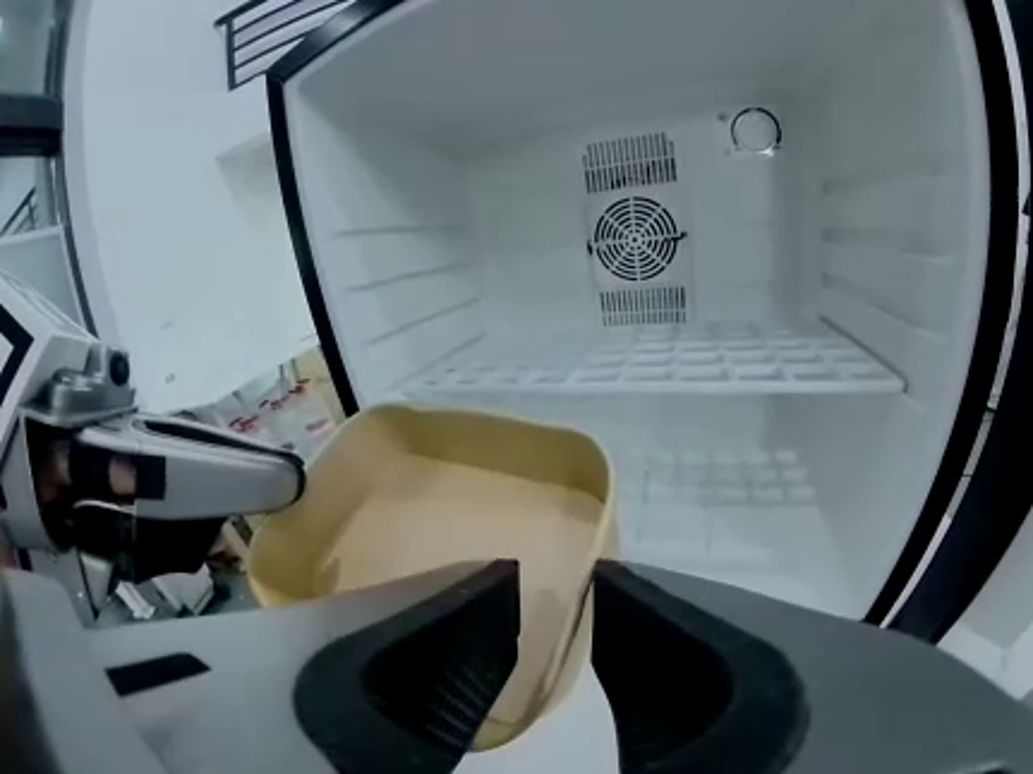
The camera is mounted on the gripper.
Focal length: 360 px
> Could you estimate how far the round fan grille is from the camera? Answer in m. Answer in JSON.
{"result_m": 0.331}
